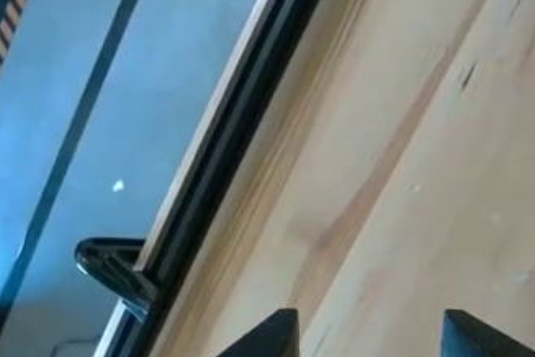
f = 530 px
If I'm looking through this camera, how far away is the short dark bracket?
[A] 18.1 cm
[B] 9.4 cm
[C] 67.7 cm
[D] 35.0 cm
[D] 35.0 cm
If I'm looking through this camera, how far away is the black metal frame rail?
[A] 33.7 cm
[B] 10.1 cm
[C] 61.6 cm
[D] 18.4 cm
[A] 33.7 cm
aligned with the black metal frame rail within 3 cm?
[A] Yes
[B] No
[B] No
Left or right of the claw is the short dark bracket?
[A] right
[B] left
[B] left
